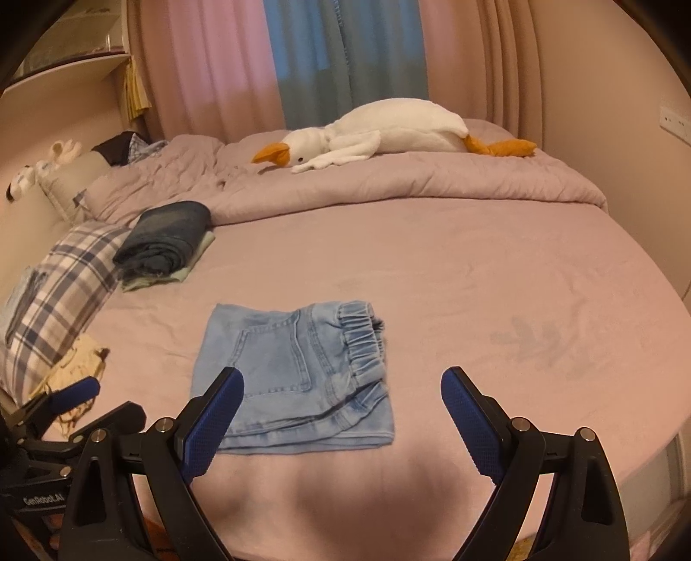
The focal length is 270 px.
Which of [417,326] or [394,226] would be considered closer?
[417,326]

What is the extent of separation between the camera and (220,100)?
104.8 centimetres

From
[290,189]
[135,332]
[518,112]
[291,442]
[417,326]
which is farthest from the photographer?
[518,112]

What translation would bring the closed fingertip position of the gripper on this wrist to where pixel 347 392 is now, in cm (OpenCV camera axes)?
(0.1, 5.2, 10.7)

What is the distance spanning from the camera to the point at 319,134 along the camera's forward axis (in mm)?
792

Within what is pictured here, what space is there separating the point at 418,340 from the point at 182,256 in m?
0.485

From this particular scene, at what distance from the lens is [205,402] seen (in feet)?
0.276

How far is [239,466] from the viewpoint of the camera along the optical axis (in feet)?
0.727

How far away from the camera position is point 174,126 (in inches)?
42.59

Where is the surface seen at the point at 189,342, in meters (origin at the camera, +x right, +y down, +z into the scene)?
(-0.246, 0.072, 0.366)

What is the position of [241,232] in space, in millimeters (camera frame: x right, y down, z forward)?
(-253, -157, 604)

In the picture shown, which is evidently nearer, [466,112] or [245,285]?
[245,285]

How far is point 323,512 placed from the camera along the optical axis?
184 millimetres

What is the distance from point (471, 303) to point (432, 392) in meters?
0.152

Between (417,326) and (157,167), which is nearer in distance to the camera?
(417,326)

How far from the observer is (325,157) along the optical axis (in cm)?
68.2

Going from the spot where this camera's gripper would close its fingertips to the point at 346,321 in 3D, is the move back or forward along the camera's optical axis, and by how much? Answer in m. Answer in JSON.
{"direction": "forward", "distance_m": 0.135}

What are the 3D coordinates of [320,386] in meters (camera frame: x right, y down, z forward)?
(-0.024, 0.086, 0.247)

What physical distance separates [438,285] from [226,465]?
0.368 m

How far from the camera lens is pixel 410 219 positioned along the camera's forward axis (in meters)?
0.538

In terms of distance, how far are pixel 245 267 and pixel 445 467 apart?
46.1 cm

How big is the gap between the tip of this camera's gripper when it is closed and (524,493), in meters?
0.099

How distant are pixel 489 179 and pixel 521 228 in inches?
7.35

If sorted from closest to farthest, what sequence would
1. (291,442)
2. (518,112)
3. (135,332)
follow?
(291,442)
(135,332)
(518,112)

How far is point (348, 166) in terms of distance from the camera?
64.4 centimetres

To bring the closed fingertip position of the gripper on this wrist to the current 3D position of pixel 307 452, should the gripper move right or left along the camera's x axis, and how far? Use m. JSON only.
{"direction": "left", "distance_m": 0.039}

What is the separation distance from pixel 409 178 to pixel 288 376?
0.543m
